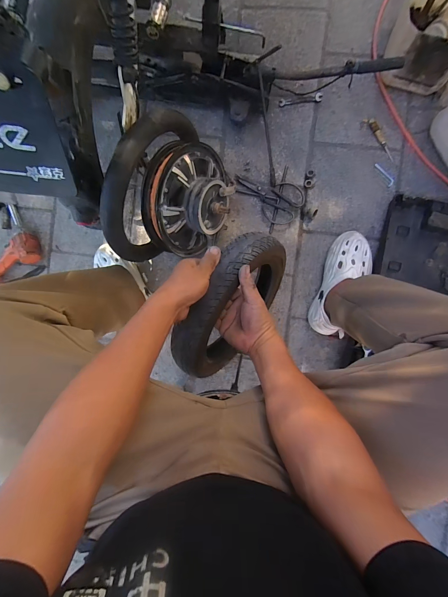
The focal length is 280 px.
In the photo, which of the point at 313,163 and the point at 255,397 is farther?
the point at 313,163

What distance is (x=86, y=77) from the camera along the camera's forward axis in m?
0.476

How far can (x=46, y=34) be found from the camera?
441mm

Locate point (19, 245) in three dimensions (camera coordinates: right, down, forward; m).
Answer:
(-0.576, -0.148, 0.801)

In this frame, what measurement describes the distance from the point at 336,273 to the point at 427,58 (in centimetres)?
57.7

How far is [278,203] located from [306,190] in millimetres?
91

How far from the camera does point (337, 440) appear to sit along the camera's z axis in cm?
32.5

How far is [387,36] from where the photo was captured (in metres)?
0.810

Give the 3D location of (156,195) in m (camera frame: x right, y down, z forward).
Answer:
(-0.141, -0.217, 0.595)

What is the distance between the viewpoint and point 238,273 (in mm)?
480

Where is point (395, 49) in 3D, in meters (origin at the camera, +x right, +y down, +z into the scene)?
(0.445, -0.646, 0.735)

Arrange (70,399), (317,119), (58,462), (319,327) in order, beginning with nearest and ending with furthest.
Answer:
1. (58,462)
2. (70,399)
3. (319,327)
4. (317,119)

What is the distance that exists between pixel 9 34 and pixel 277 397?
474 millimetres

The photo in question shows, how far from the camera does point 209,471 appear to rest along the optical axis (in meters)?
0.338

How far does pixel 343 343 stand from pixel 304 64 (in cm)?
81.9

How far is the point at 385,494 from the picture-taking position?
0.926ft

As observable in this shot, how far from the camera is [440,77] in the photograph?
73.9 cm

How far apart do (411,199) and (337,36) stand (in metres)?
0.544

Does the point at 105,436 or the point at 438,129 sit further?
the point at 438,129

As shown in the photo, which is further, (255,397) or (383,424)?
(255,397)

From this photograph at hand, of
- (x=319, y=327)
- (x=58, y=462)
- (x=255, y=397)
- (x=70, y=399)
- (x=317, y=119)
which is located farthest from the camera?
(x=317, y=119)

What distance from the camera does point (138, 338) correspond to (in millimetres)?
348

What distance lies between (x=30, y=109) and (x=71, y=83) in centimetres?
26.5
